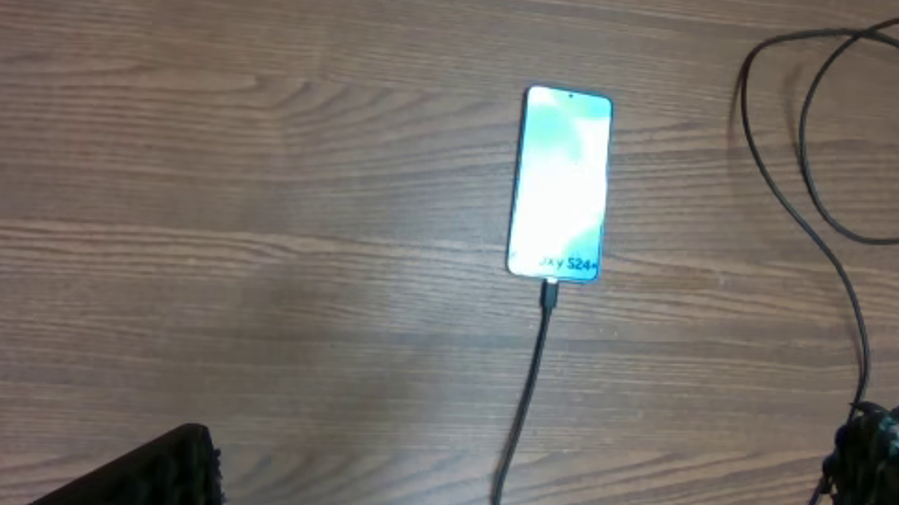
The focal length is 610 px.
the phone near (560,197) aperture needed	7.4 centimetres
